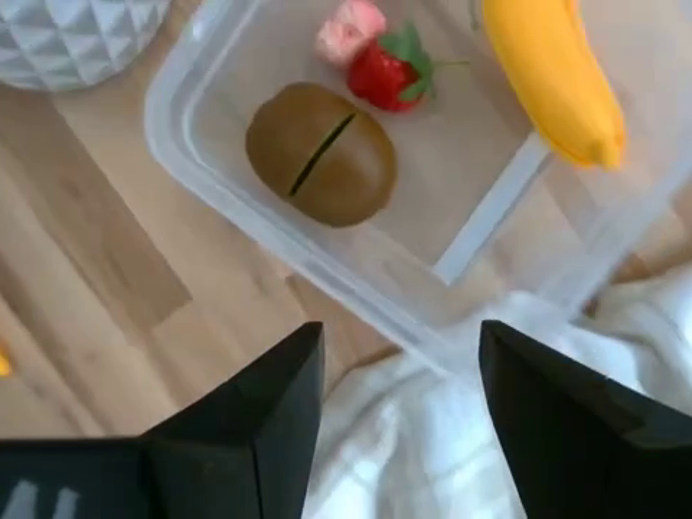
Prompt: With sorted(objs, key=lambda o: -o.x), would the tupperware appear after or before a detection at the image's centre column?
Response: before

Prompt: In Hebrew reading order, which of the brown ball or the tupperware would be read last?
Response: the brown ball

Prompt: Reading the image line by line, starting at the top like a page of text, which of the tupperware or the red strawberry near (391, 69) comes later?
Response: the tupperware

